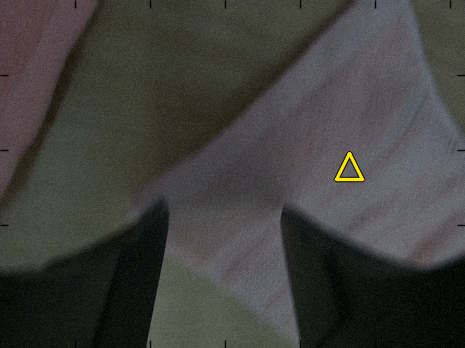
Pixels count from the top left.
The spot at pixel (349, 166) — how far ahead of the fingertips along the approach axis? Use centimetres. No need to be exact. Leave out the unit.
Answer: 3
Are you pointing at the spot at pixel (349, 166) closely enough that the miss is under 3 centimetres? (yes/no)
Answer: no
